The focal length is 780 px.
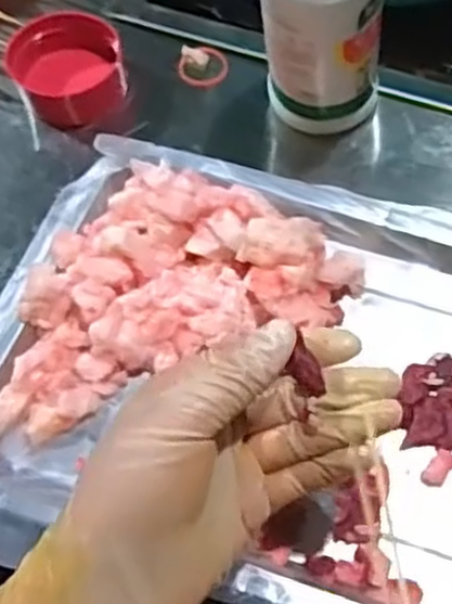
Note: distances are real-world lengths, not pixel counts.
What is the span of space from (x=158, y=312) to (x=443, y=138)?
0.20 metres

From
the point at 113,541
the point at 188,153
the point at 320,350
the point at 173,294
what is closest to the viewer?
the point at 113,541

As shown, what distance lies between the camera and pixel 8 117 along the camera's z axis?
495 millimetres

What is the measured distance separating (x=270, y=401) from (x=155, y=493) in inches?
2.48

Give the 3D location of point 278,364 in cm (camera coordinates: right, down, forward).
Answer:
(1.9, 2.3, 28.8)

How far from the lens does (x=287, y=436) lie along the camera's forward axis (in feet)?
1.01

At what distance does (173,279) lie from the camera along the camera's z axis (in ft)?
1.35

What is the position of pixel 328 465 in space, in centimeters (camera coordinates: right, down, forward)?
(4.0, 6.3, 30.6)

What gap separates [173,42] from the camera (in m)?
0.50

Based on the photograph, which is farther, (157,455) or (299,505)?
(299,505)

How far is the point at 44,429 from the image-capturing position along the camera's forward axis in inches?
15.24

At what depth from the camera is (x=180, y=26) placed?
512 millimetres

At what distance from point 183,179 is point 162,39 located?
126 millimetres

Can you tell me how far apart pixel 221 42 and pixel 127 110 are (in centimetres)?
7.8

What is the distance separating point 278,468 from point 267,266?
115 millimetres

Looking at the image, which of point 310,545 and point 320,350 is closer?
point 320,350

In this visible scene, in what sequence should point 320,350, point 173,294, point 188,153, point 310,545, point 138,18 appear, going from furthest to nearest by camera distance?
point 138,18, point 188,153, point 173,294, point 310,545, point 320,350

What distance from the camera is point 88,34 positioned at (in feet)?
1.59

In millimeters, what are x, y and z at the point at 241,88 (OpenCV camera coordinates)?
(10, -134, 489)

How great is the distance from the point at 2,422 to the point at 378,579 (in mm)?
186

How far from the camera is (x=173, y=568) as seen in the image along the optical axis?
10.83 inches

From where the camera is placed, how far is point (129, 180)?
1.448ft

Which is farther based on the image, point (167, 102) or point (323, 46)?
point (167, 102)
